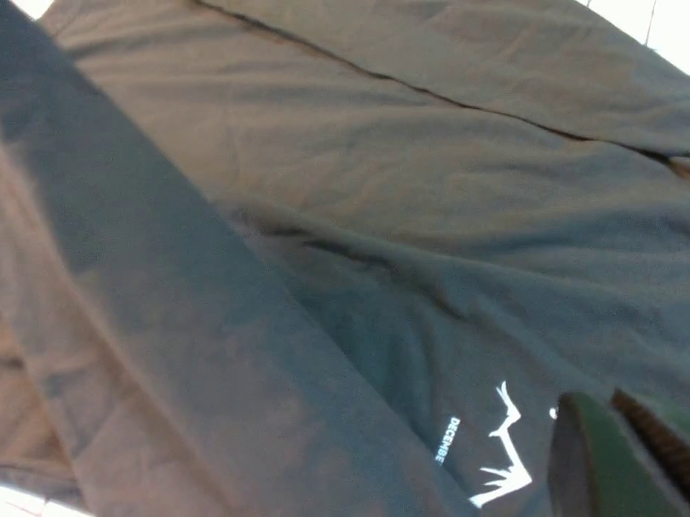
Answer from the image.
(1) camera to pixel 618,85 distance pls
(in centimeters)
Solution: 48.1 cm.
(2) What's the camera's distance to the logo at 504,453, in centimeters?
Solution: The logo at 504,453 sits about 34.1 cm away.
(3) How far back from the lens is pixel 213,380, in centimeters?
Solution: Close to 31.2 cm.
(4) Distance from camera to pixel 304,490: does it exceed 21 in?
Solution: No.
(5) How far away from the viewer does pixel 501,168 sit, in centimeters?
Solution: Pixel 501,168 sits about 44.3 cm away.
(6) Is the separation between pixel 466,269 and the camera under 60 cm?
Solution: Yes.
